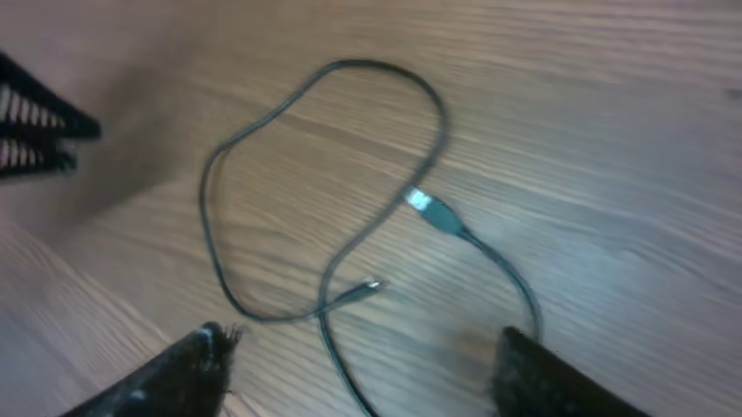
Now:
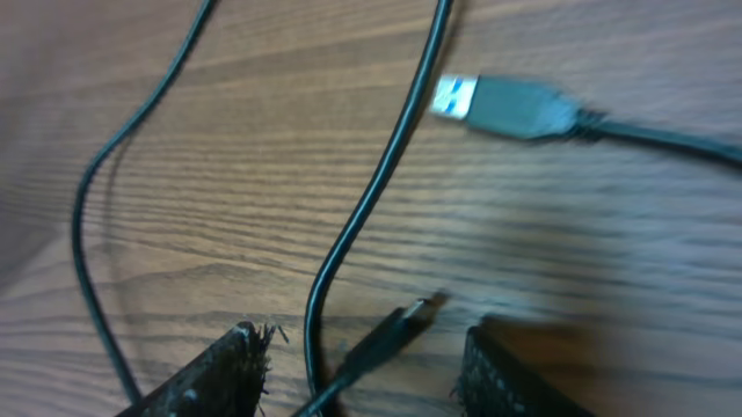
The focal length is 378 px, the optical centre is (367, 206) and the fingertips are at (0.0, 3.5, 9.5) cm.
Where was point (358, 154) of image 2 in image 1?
[369, 206]
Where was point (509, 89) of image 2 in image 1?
[441, 207]
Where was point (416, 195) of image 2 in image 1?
[390, 235]
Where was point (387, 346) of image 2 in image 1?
[357, 296]
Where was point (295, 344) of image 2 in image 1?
[316, 284]
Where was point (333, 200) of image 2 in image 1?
[350, 223]
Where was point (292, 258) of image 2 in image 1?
[323, 244]
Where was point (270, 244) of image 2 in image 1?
[313, 233]
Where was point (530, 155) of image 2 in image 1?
[441, 236]
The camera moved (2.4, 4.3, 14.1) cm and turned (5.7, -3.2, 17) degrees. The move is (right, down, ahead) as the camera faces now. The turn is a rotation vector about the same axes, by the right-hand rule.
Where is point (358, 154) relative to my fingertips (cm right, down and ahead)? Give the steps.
In image 1: (369, 206)
Lens distortion: small
Without the rotation = (369, 206) rotated by (-5.7, 3.2, -17) degrees = (395, 240)
Disparity in y = 240 - 154 = 86 px
Pixels from centre = 240 - 206 = 34 px
Depth = (focal length * move down - pixels from centre * move ahead) / disparity = (378 * 4.3 - 34 * 14.1) / 86 = (1625.4 - 479.4) / 86 = 1146 / 86 = 13.3 cm
Right of the camera = (x - centre x) * depth / focal length = (358 - 367) * 13.3 / 378 = -0.3 cm
Down from the camera = (y - centre y) * depth / focal length = (154 - 206) * 13.3 / 378 = -1.8 cm
From the fingertips = (right, down, depth) - fingertips = (-0.3, -1.8, 13.3) - (0.0, 3.5, 9.5) = (-0.3, -5.3, 3.8) cm
Would the fingertips close on that exact spot? no
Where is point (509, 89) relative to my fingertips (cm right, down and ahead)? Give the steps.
In image 1: (441, 207)
Lens distortion: small
Without the rotation = (441, 207) rotated by (-5.7, 3.2, -17) degrees = (466, 219)
Disparity in y = 219 - 89 = 130 px
Pixels from centre = 219 - 206 = 13 px
Depth = (focal length * move down - pixels from centre * move ahead) / disparity = (378 * 4.3 - 13 * 14.1) / 130 = (1625.4 - 183.3) / 130 = 1442.1 / 130 = 11.1 cm
Right of the camera = (x - centre x) * depth / focal length = (509 - 367) * 11.1 / 378 = 4.2 cm
Down from the camera = (y - centre y) * depth / focal length = (89 - 206) * 11.1 / 378 = -3.4 cm
From the fingertips = (right, down, depth) - fingertips = (4.2, -3.4, 11.1) - (0.0, 3.5, 9.5) = (4.2, -6.9, 1.6) cm
Would the fingertips close on that exact spot? no
